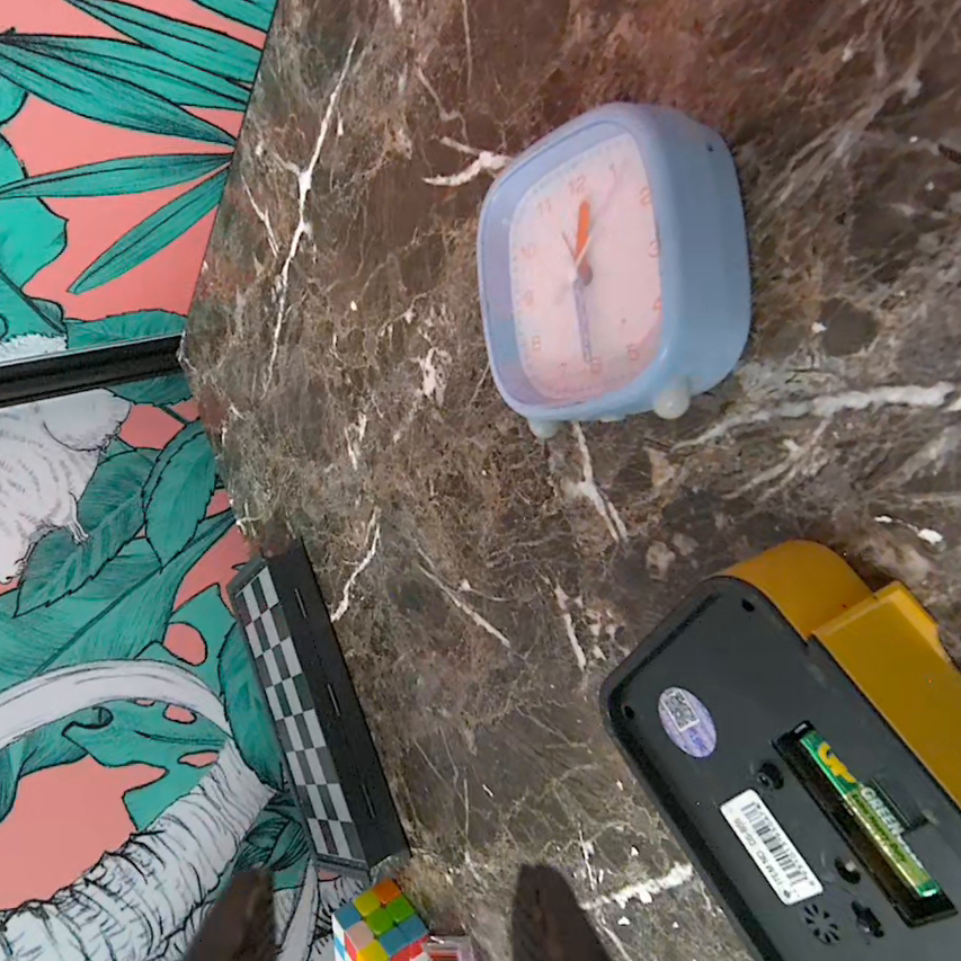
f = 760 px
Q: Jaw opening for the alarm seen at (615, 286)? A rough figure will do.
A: I'd say 10 cm.
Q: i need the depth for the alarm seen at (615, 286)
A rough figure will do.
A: About 25 cm from the camera.
